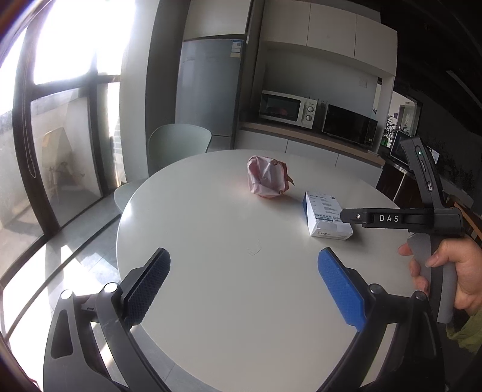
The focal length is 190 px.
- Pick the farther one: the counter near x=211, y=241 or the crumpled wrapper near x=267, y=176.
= crumpled wrapper
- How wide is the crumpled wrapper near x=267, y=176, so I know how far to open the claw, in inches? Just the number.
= 3.5
